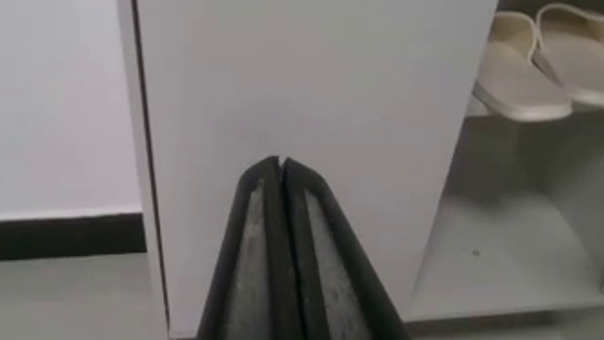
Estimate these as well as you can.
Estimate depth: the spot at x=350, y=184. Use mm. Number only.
423

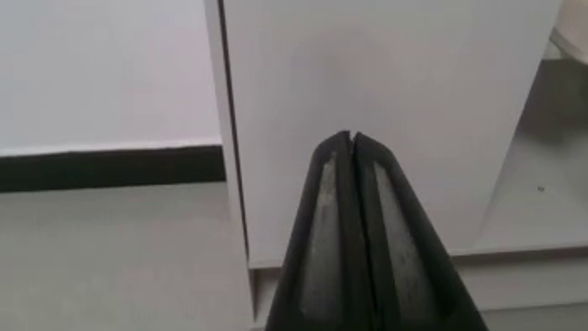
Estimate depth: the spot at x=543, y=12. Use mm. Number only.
338

